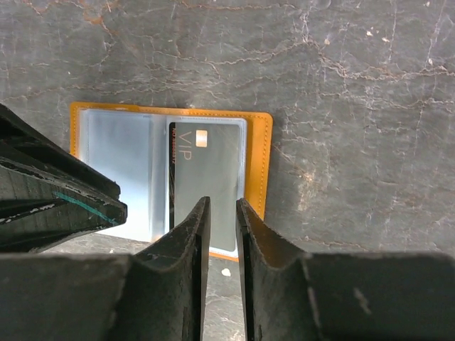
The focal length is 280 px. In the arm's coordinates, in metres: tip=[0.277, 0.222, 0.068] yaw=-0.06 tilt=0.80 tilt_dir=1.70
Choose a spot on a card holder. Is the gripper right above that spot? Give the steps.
Card holder: pixel (259, 122)
Going straight down, the gripper lands at: (235, 189)
Offset right in the picture ≈ 0.016 m
Offset up in the picture ≈ 0.047 m
Picture right, in the arm's axes = (cos(yaw), sin(yaw)) = (cos(-0.06), sin(-0.06)) = (0.998, -0.060)
Picture up, in the arm's axes = (-sin(yaw), cos(yaw)) = (0.060, 0.998)
Move = offset right × picture right + offset up × picture up = 0.016 × (0.998, -0.060) + 0.047 × (0.060, 0.998) = (0.019, 0.046) m
New position = tip + move = (0.277, 0.222) + (0.019, 0.046) = (0.296, 0.268) m
Length of the move = √(0.019² + 0.046²) = 0.050 m
Lined up (within 0.02 m)? 0.050 ≥ 0.02, so no
